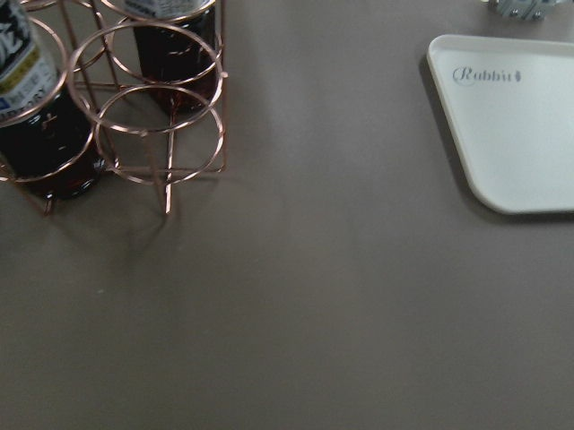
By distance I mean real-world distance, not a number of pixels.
What's the distance between the spot at pixel column 286, row 258 and the spot at pixel column 90, row 131? -> about 16.9 cm
What's the distance between the spot at pixel column 290, row 382 and the spot at pixel column 29, row 277? -> about 19.6 cm
What's the distance between the spot at pixel column 444, row 176 and the spot at pixel column 410, row 274? -> about 10.7 cm
distance camera the spot at pixel column 410, row 274 -> about 33.8 cm
I want to know how far the spot at pixel column 29, row 277 is from the camera. -> about 29.0 cm
